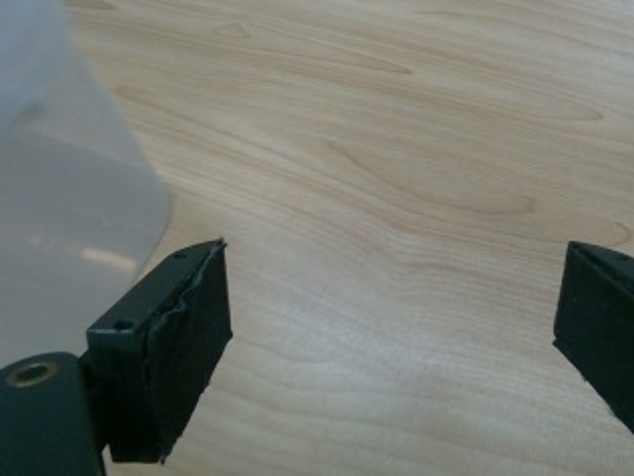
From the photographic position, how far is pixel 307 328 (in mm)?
172

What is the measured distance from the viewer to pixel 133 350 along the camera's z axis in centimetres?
6.6

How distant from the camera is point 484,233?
7.19 inches

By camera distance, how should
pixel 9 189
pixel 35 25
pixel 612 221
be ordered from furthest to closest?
pixel 35 25, pixel 9 189, pixel 612 221

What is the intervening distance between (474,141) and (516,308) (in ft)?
0.27

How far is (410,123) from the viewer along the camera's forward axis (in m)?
0.21

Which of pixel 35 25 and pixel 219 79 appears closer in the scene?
pixel 219 79

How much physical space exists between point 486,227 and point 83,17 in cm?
25.0

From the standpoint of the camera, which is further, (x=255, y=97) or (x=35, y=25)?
(x=35, y=25)

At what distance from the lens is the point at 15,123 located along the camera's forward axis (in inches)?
8.93

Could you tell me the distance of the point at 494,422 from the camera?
0.497 ft

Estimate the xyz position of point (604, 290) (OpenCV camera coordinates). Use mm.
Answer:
(54, 10, 77)

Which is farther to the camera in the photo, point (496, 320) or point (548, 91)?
point (548, 91)

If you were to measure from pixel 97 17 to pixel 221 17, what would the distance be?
71mm

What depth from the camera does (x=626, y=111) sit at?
0.669ft

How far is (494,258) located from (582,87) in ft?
0.37

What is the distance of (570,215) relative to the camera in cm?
18.3

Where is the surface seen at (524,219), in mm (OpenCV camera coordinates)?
(91, -8, 184)

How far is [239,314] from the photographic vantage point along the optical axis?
0.580 ft

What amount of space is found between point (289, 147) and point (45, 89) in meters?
0.13

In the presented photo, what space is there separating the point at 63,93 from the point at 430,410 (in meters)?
0.23

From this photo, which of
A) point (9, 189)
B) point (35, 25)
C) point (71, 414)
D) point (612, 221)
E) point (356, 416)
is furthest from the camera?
point (35, 25)

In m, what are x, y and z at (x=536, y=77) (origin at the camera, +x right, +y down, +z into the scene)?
(0.114, -0.084, 0.217)
